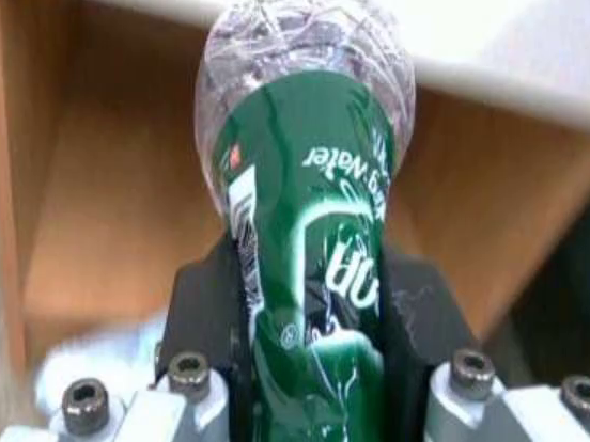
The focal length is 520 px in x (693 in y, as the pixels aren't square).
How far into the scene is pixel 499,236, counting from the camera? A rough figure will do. 453 millimeters
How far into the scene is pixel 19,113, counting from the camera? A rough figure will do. 319 millimeters
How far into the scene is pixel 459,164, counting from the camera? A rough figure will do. 518 millimeters
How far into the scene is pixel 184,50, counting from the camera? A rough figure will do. 614 millimeters
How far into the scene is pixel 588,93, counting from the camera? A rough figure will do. 337 millimeters
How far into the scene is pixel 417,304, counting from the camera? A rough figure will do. 101 millimeters
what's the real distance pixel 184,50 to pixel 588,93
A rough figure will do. 426 millimeters
